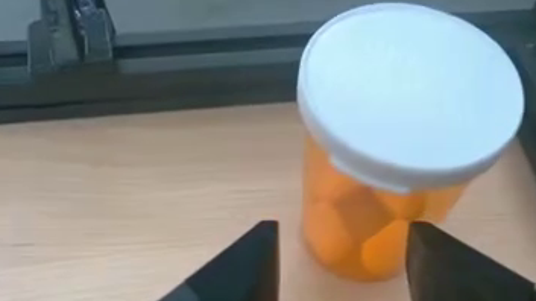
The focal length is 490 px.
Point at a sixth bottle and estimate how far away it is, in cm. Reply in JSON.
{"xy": [407, 140], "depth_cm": 9.4}
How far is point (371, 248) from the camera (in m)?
0.123
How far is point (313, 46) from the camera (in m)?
0.105
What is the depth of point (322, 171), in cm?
10.4
